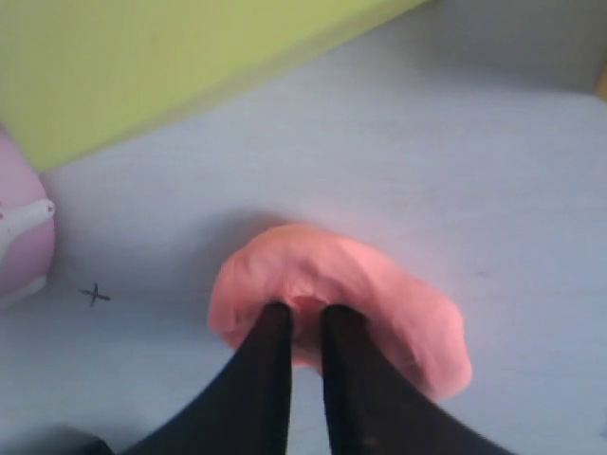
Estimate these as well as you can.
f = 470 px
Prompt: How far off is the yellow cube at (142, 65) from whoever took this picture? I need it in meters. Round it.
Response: 0.06 m

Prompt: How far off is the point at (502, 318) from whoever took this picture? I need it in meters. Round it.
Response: 0.12 m

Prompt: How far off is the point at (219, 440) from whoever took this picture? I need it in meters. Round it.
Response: 0.06 m

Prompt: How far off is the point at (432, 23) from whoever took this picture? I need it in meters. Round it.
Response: 0.10 m

